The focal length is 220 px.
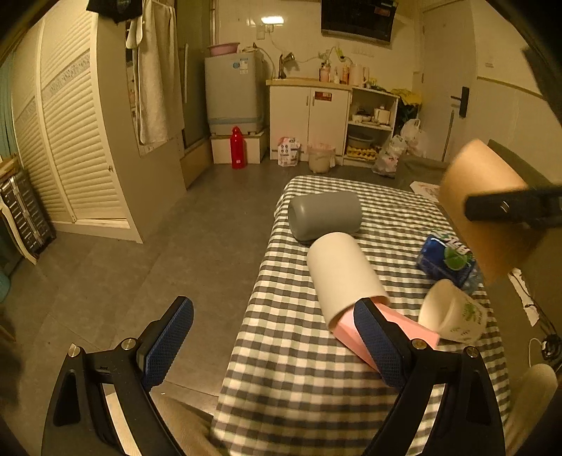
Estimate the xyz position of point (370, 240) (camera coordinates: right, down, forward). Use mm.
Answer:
(166, -1, 344)

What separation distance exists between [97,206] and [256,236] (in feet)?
3.458

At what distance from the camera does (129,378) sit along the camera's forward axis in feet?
0.161

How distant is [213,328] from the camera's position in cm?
76.4

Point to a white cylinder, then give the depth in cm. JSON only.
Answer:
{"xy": [344, 273], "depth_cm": 20.5}

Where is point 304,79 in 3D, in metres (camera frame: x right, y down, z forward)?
(0.309, -1.598, 1.698)

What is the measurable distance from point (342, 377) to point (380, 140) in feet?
7.627

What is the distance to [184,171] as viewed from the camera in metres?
1.535

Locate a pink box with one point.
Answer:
(403, 326)

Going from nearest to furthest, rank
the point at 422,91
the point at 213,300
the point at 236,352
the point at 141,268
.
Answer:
the point at 236,352 < the point at 213,300 < the point at 141,268 < the point at 422,91

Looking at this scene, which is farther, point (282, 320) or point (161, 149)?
point (161, 149)

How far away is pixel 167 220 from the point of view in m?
1.286

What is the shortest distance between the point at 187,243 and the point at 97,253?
653mm

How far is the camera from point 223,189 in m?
1.592

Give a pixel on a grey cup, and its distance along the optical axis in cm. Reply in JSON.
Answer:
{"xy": [325, 216], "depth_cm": 30.2}

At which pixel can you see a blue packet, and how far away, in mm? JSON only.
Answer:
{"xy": [445, 260], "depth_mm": 234}

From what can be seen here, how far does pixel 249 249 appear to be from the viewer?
3.608 ft

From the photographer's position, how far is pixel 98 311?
745 millimetres

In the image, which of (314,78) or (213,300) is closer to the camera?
(213,300)

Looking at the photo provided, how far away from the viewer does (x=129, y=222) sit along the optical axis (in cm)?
102.4

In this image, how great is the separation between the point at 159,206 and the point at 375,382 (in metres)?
1.405
